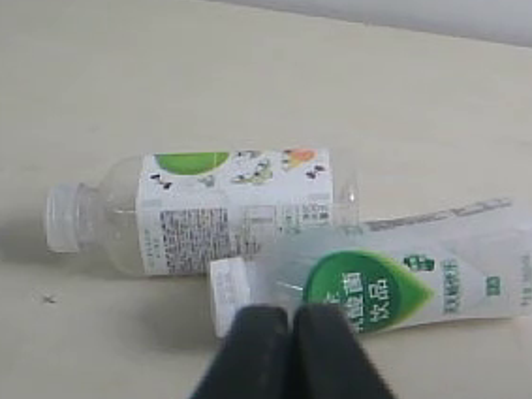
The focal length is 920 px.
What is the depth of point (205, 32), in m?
0.816
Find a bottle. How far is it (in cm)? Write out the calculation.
Pixel: (168, 213)
Edge pixels: (45, 220), (357, 205)
Size in pixels = √((357 − 45)² + (220 − 205)²) = 312 px
Real size ≈ 18.3 cm
Distance from the camera = focal length × real size ÷ size in pixels = 920 × 18.3 ÷ 312 = 54.0 cm
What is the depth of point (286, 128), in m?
0.690
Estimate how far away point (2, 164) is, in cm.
66.1
